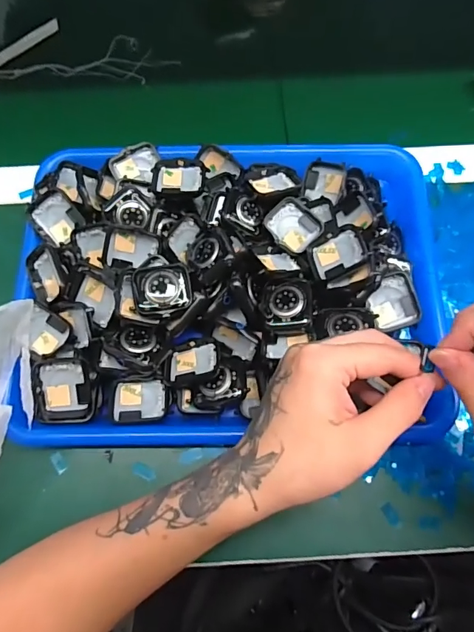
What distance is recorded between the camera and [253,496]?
0.752ft

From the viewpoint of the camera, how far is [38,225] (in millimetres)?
354

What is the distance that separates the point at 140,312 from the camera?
0.314 metres

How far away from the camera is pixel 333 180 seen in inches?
14.73

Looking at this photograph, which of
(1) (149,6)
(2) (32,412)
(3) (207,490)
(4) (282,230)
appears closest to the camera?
(3) (207,490)

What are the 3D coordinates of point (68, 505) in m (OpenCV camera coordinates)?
(-0.126, 0.142, 0.326)

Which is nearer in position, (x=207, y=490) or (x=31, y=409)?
(x=207, y=490)

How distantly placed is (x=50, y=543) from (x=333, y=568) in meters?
0.245

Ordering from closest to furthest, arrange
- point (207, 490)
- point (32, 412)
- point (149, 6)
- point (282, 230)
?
point (207, 490) → point (32, 412) → point (282, 230) → point (149, 6)

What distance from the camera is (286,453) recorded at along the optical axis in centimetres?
22.4

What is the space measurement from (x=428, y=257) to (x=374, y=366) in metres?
0.154

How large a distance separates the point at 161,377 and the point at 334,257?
16.1cm

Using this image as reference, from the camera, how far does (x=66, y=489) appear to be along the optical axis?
0.326 meters

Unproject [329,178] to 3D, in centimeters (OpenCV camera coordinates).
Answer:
(8.1, -12.0, 37.5)

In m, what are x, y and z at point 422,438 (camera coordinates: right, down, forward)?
(0.140, 0.092, 0.323)

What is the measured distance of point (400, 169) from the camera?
37.0 cm

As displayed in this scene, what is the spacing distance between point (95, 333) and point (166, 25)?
1244 millimetres

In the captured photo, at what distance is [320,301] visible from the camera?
33.6cm

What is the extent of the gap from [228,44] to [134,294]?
92.2cm

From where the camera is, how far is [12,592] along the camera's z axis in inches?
9.79

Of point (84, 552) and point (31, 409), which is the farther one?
point (31, 409)

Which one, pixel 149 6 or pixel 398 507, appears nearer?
pixel 398 507

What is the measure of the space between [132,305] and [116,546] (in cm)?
15.5
